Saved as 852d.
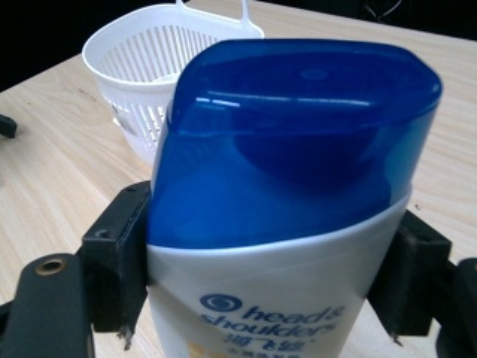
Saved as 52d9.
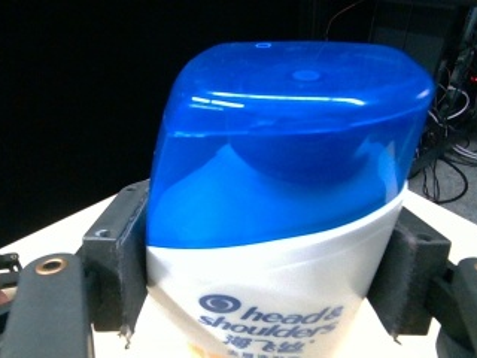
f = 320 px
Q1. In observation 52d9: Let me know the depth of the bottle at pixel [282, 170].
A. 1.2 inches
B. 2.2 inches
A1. B.

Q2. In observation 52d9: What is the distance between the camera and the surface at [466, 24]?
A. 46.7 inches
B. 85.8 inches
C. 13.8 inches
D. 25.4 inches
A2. A.

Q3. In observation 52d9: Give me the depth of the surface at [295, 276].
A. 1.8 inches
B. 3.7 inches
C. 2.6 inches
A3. C.

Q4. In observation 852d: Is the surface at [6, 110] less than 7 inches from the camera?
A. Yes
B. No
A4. B.

